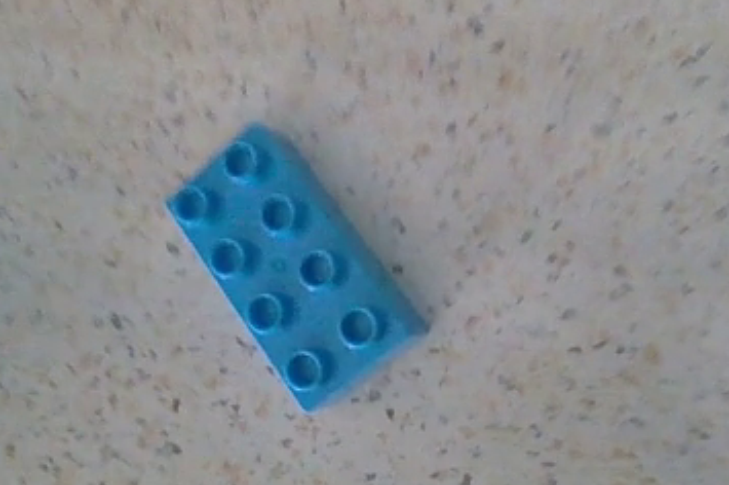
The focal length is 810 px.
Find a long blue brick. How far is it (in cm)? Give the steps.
Pixel: (311, 290)
Endpoints: (212, 161), (369, 372)
Size in the image = √((369 − 212)² + (372 − 161)²) = 263 px
True size ≈ 6.2 cm
Depth = focal length × true size / size in the image = 810 × 6.2 / 263 = 19.1 cm
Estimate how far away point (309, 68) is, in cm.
20.9
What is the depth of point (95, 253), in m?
0.227
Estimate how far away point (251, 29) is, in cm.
21.5
